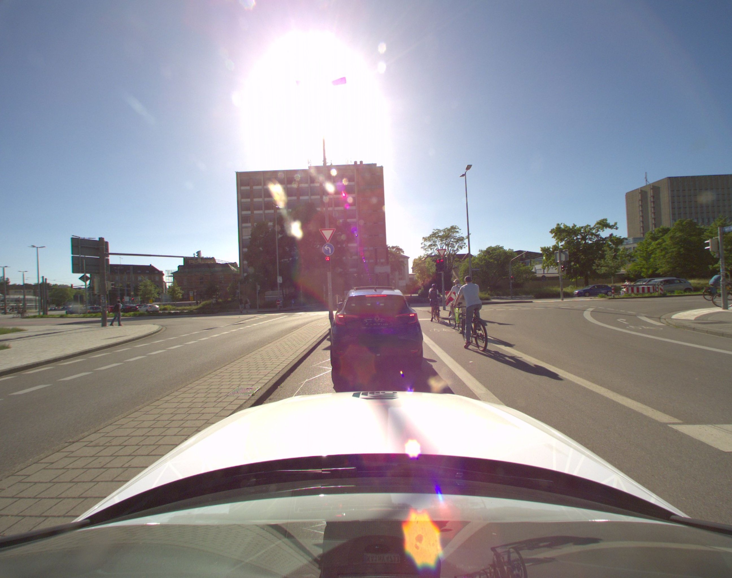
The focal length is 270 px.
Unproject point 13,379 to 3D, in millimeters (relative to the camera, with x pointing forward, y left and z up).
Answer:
(5792, 7554, -1925)

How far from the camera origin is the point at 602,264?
40.9 m

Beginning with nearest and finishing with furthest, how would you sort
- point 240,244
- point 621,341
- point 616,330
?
1. point 621,341
2. point 616,330
3. point 240,244

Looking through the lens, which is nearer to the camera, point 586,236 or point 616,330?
point 616,330

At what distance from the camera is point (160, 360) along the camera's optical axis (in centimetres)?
683

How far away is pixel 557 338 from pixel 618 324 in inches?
175

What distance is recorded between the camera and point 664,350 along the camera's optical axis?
20.8 feet

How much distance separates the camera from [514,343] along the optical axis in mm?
7355

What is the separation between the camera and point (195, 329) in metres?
13.6

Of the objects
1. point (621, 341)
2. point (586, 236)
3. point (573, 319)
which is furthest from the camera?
point (586, 236)

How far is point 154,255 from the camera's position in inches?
891

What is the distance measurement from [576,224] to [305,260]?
46373 mm

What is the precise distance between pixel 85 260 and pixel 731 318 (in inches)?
1323

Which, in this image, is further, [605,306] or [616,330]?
[605,306]

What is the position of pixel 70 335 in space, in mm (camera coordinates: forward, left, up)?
(13984, 15342, -2448)

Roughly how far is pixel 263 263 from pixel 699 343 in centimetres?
5240

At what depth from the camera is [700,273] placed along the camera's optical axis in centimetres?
4629

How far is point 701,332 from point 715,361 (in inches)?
173

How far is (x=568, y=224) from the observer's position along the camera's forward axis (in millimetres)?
46332

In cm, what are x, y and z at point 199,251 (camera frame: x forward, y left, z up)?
(2709, 1697, 350)

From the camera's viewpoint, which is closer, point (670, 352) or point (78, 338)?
point (670, 352)

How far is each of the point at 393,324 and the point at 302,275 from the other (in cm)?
4726

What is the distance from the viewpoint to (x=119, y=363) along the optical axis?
6.63 m
